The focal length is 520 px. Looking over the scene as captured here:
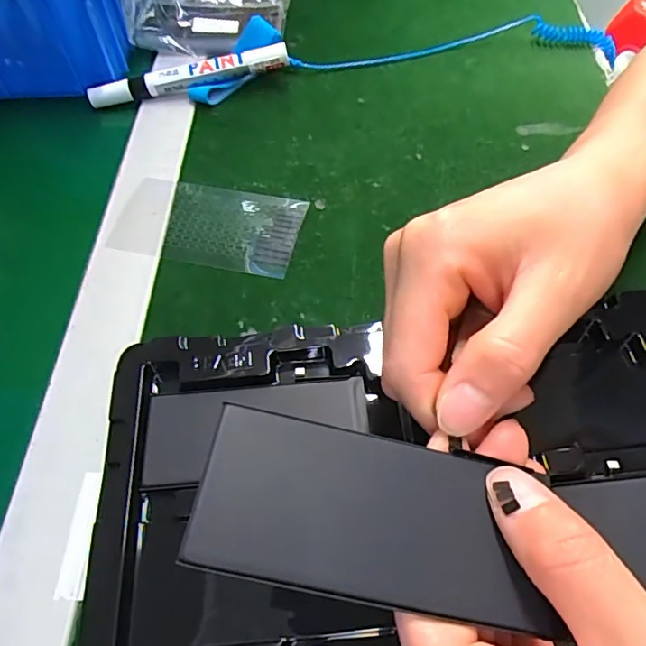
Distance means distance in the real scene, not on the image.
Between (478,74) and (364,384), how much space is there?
0.27 metres

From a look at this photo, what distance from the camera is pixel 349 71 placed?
0.38m

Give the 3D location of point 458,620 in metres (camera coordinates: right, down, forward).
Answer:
(0.034, 0.074, 0.131)

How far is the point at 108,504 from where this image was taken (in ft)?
0.73

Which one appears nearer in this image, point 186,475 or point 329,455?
point 329,455

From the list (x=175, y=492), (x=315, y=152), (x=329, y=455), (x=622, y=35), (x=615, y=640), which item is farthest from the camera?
(x=622, y=35)

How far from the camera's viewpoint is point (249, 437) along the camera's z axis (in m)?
0.15

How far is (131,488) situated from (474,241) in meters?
0.17

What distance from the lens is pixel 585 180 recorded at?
184mm

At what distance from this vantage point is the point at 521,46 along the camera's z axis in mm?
397

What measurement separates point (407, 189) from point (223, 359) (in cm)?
15.8

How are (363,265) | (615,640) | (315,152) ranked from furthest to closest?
1. (315,152)
2. (363,265)
3. (615,640)

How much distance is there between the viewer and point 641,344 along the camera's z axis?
0.25 meters

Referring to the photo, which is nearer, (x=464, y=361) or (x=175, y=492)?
(x=464, y=361)

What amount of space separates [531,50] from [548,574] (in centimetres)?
39.3

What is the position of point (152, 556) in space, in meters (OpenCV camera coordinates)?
(-0.069, 0.094, 0.212)

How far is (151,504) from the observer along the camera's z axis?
22.2 centimetres

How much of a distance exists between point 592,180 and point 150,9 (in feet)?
1.21

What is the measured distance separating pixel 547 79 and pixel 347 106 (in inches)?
5.69

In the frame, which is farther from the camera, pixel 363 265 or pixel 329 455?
pixel 363 265

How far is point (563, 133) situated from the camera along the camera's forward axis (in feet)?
1.12

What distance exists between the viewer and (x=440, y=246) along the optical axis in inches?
6.50

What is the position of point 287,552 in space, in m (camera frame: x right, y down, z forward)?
(-0.009, 0.057, 0.131)
